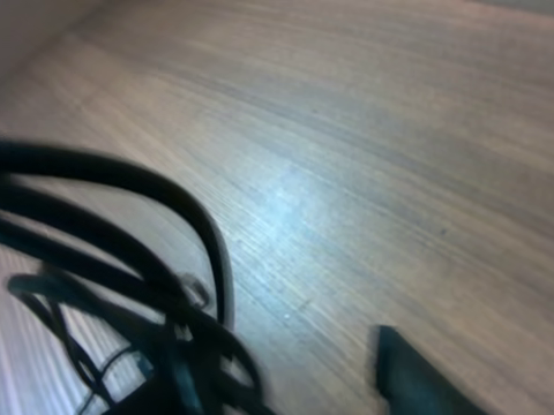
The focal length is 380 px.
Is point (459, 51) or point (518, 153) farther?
point (459, 51)

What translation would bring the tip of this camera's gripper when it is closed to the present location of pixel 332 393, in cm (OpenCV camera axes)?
(3.2, 9.0, 15.3)

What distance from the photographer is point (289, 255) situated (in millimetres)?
314

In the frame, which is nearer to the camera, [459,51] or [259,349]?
[259,349]

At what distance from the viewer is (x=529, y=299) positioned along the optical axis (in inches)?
9.30

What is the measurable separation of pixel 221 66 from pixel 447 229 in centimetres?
36.1

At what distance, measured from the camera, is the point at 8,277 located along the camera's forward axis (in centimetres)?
41.6

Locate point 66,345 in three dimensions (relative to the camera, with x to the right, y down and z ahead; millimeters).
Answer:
(-186, 122, 343)

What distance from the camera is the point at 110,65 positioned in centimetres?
59.7

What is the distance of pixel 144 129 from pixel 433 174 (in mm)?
347

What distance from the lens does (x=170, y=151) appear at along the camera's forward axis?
43.8 centimetres

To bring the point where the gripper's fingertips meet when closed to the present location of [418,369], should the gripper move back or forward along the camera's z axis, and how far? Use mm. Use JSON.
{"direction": "back", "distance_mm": 27}

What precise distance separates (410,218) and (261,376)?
6.52 inches

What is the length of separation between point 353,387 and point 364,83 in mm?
296

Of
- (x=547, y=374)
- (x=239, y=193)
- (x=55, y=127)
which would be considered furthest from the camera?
(x=55, y=127)

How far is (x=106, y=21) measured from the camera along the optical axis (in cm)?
69.2

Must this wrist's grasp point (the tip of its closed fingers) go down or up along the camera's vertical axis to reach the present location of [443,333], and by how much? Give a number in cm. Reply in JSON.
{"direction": "down", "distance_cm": 5.0}

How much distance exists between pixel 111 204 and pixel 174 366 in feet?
1.27

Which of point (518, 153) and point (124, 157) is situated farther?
point (124, 157)

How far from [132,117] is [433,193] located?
39.0 centimetres

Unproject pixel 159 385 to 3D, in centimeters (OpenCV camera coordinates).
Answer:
(-2.0, 3.0, 6.5)

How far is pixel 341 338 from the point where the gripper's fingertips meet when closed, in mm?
185

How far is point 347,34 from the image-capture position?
44.7 centimetres

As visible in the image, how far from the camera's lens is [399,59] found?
39.5cm

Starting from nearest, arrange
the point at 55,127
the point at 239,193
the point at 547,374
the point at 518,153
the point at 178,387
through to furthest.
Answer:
the point at 178,387 < the point at 547,374 < the point at 518,153 < the point at 239,193 < the point at 55,127

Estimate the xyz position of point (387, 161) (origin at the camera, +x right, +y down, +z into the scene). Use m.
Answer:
(0.100, -0.041, 0.331)

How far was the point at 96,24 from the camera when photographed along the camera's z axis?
700mm
